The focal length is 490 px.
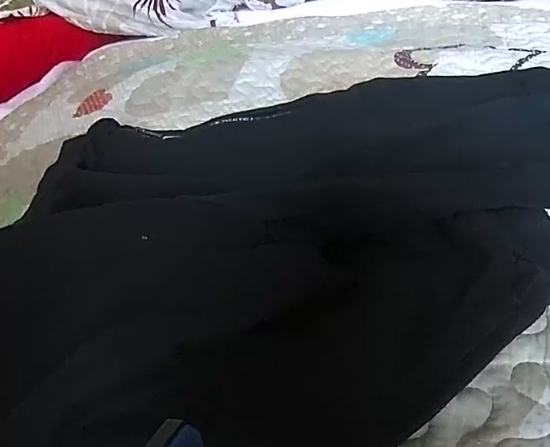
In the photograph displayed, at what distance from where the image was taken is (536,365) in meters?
0.16

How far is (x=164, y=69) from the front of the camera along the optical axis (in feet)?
1.64

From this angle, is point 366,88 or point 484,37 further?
point 484,37

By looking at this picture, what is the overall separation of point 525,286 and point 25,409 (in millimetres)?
215

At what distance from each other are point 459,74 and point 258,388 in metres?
0.29

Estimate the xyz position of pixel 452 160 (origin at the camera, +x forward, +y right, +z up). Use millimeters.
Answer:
(230, 86, 32)

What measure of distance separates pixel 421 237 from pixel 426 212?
13 millimetres

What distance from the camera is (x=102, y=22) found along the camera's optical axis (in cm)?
67.4

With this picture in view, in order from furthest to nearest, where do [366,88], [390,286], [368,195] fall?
1. [366,88]
2. [368,195]
3. [390,286]

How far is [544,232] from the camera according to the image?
189mm

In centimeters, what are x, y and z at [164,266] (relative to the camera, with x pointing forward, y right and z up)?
(21.4, -5.0, -1.8)

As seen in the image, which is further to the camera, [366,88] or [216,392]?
[366,88]

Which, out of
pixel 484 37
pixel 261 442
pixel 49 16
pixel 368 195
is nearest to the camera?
pixel 261 442

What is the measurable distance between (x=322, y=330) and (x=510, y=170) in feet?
0.39

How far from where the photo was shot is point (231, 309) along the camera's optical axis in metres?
0.19

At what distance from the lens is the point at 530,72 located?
297mm

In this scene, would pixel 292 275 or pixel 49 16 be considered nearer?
pixel 292 275

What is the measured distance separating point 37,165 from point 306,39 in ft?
0.99

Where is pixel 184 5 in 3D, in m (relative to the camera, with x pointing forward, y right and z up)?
(0.664, -0.147, 0.314)

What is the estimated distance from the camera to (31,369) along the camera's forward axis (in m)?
0.19

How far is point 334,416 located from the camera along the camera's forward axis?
6.00 inches

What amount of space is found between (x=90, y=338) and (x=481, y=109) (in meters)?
0.24

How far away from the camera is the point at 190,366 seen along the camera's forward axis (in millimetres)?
181
